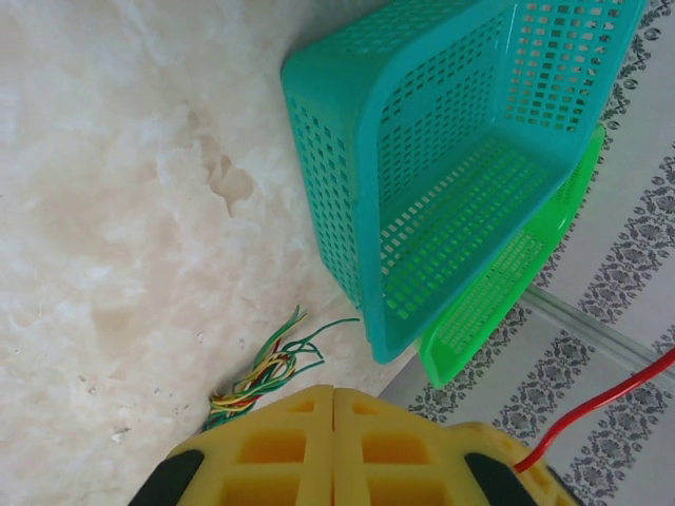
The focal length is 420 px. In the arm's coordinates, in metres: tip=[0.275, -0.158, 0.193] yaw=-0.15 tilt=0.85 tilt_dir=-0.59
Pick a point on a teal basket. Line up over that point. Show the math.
Teal basket: pixel (444, 115)
Spot straight below the gripper: (46, 134)
Offset right in the picture ≈ 0.326 m
Offset up in the picture ≈ -0.100 m, after correcting for the viewing angle (in raw pixels, the point is above the landing spot)
Picture right, in the arm's axes = (cos(yaw), sin(yaw)) = (cos(-0.15), sin(-0.15)) = (0.989, -0.149)
Picture up, in the arm's axes = (-sin(yaw), cos(yaw)) = (0.149, 0.989)
Move = offset right × picture right + offset up × picture up = 0.326 × (0.989, -0.149) + (-0.100) × (0.149, 0.989) = (0.308, -0.147) m
Target = tip + move = (0.275, -0.158) + (0.308, -0.147) = (0.583, -0.305) m
Length of the move = √(0.308² + (-0.147)²) = 0.341 m
Lined up to begin with (within 0.02 m)? 0.341 ≥ 0.02, so no
